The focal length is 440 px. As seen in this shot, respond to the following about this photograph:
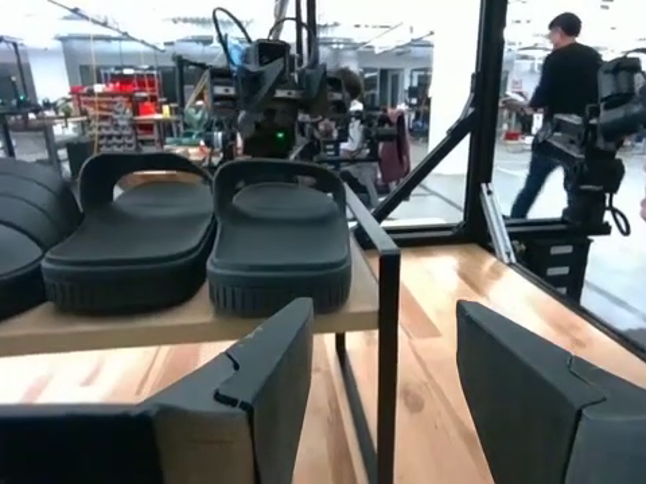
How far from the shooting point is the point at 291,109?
1.933 ft

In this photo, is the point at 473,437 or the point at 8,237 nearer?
the point at 8,237

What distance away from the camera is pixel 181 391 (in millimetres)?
63

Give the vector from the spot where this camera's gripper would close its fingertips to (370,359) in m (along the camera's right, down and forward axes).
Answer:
(0.033, 0.102, 0.339)

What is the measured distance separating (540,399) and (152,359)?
459mm

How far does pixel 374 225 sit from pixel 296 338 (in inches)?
7.47

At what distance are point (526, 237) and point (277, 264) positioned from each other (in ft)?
2.353

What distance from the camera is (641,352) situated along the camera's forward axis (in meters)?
0.428

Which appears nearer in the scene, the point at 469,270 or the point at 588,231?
the point at 469,270

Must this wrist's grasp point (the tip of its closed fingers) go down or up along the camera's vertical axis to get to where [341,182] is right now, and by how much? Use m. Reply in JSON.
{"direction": "up", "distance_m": 0.065}

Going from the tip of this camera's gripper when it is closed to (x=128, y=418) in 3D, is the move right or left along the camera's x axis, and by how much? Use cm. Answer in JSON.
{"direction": "left", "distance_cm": 3.3}

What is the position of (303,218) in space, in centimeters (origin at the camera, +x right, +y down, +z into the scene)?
(-1.3, -1.6, 30.2)

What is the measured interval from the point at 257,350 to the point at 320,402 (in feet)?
1.096

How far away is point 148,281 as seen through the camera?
8.80 inches

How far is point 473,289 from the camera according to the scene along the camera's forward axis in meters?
0.598

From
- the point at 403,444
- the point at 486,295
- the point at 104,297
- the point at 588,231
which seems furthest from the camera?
the point at 588,231

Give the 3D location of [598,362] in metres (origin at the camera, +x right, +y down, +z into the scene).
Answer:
(0.280, 0.123, 0.421)

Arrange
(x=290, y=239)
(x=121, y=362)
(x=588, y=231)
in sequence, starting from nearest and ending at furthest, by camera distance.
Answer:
1. (x=290, y=239)
2. (x=121, y=362)
3. (x=588, y=231)

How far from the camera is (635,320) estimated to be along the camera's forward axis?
2.194 meters

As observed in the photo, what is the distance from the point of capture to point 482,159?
740mm

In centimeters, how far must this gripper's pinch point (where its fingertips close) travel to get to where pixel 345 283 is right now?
11.1

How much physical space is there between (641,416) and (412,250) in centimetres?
71.9

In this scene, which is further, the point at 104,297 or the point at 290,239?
the point at 290,239

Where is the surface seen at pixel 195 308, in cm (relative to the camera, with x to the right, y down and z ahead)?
(-6.7, 3.6, 23.7)

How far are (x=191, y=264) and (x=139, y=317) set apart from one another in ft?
0.124

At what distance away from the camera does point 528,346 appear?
0.076 m

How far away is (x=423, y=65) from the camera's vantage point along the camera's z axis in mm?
3815
